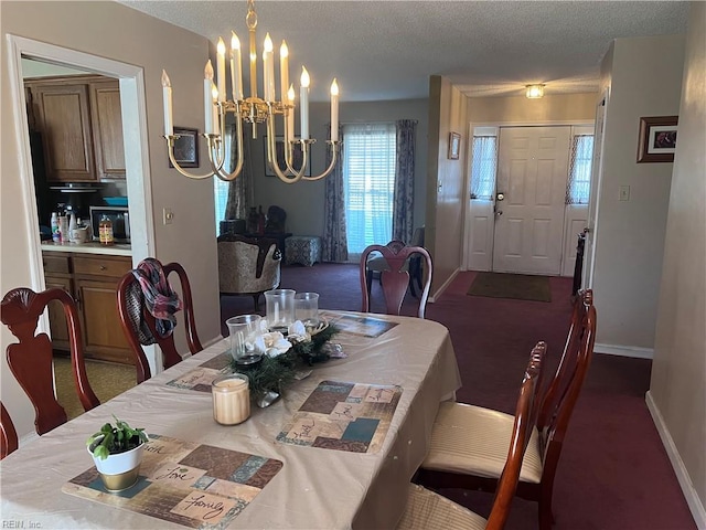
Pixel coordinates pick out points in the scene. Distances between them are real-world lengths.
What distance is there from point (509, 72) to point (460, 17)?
1.96 metres

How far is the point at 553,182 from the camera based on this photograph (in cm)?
659

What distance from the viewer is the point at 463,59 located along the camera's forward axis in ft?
14.1

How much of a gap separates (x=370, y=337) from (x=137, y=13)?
2.46m

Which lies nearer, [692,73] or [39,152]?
[692,73]

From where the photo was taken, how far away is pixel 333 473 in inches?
45.2

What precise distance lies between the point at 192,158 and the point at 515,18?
93.7 inches

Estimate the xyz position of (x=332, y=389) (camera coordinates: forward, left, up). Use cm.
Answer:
(160, 7, -40)

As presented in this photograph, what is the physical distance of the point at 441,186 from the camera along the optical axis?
5.34 metres

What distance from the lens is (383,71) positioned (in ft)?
16.0

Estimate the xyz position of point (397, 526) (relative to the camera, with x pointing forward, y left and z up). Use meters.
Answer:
(1.36, -0.12, -0.71)

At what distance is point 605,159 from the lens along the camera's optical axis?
12.3 feet

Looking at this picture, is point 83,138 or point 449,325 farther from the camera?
point 449,325

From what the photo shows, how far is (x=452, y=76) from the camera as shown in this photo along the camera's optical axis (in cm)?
507

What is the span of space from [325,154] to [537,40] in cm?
431

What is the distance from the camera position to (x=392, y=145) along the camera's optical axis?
7.25m

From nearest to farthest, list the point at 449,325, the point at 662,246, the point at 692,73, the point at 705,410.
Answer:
the point at 705,410 < the point at 692,73 < the point at 662,246 < the point at 449,325

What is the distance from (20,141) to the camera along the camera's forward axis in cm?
237

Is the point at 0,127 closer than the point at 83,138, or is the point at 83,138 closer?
the point at 0,127

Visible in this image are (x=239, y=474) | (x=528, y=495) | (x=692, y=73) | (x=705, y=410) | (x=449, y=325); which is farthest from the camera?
(x=449, y=325)

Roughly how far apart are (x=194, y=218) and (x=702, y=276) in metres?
3.13

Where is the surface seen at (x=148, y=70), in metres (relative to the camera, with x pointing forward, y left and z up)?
(3.13, 1.29, 1.23)

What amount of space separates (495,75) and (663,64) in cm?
175
